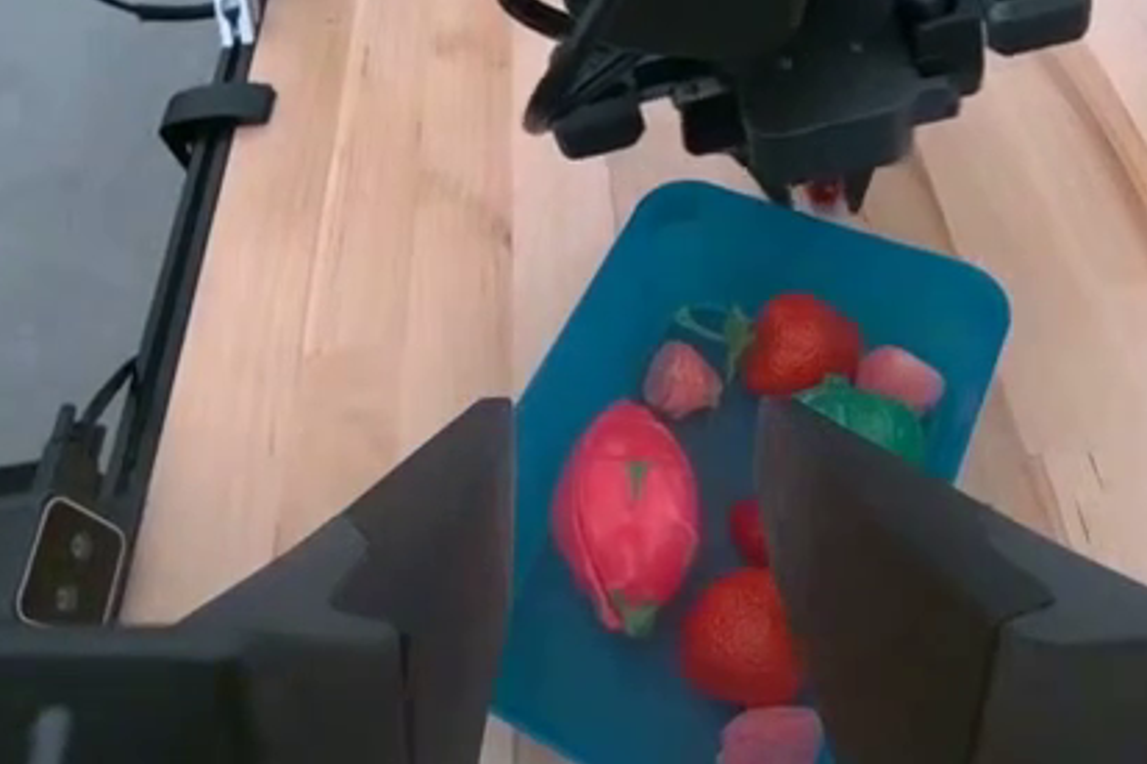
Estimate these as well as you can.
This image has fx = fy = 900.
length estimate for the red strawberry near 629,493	3 inches.
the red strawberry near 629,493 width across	2 inches.
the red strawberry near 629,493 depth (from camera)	11 inches.
